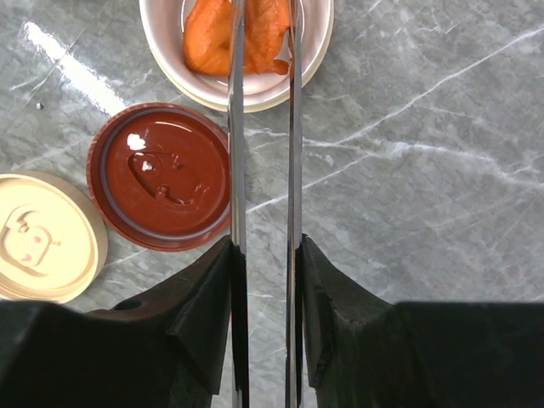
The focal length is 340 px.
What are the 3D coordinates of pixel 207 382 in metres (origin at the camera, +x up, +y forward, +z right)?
(-0.052, 0.096, -0.020)

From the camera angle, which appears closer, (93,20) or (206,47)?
(206,47)

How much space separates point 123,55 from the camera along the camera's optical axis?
247mm

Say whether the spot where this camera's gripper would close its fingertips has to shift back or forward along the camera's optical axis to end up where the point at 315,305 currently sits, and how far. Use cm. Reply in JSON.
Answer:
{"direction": "back", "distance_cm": 6.6}

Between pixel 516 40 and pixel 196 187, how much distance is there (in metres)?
0.267

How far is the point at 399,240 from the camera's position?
292mm

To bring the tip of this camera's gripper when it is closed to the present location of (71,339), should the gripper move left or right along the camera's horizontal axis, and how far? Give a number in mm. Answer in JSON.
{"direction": "left", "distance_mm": 20}

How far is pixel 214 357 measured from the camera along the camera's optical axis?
0.347 ft

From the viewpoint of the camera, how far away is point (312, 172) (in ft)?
0.898

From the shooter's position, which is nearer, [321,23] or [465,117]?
[321,23]

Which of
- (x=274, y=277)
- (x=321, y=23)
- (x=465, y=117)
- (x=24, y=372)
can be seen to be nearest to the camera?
(x=24, y=372)

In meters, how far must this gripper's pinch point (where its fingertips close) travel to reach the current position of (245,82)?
0.129

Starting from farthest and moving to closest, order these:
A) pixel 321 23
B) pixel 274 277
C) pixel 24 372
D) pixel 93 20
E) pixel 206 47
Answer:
pixel 274 277 > pixel 93 20 > pixel 206 47 > pixel 321 23 > pixel 24 372

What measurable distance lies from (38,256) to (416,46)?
1.156 feet

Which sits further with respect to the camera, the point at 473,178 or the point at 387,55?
the point at 473,178

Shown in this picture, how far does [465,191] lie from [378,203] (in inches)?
2.90

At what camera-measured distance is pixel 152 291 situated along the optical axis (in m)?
0.087

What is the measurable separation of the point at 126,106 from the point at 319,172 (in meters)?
0.160

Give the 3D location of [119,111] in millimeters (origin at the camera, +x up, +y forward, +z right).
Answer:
(70, 258, -124)

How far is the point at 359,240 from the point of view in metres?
0.291

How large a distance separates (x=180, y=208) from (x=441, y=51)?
0.772 feet

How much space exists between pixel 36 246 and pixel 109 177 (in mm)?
98

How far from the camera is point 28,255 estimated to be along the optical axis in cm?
28.7

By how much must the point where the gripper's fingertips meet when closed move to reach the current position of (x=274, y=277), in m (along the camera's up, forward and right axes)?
(-0.049, 0.152, 0.002)

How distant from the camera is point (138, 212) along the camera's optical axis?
27.2 centimetres

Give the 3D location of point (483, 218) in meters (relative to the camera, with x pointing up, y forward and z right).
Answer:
(-0.014, 0.287, 0.177)

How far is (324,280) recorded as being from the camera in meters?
0.093
